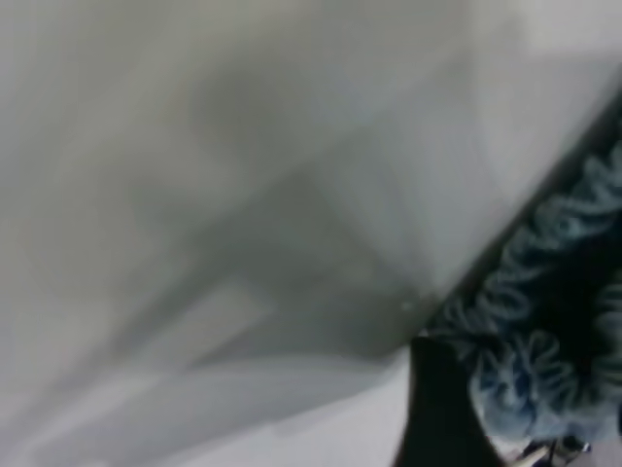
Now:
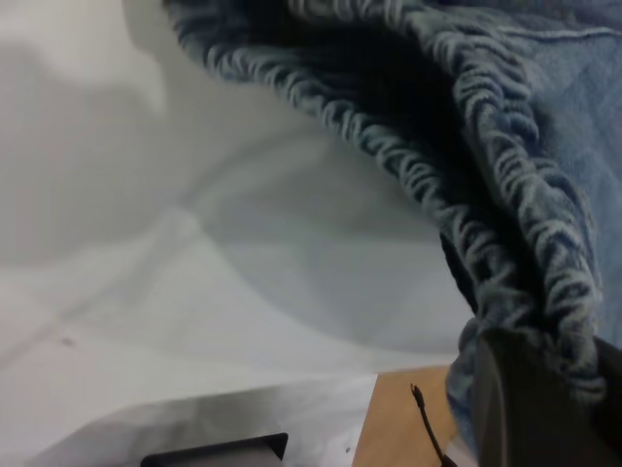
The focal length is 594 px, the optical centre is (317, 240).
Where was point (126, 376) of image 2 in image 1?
out of view
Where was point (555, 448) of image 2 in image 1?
on the gripper
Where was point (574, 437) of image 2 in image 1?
on the gripper
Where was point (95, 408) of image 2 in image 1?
out of view
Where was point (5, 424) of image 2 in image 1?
out of view
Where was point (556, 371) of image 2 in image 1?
on the gripper
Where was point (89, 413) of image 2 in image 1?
out of view
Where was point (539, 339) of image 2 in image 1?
on the gripper
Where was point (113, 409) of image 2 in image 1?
out of view
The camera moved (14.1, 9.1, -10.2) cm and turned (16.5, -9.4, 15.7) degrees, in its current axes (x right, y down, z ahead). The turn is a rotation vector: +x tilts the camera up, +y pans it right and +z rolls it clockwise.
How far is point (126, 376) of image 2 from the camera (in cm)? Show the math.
Match in image 1: out of view, so can't triangulate
Estimated depth ~ 29.9 cm
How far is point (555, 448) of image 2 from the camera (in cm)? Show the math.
Match in image 1: it moves with the camera, so can't triangulate
Estimated depth ~ 8.5 cm
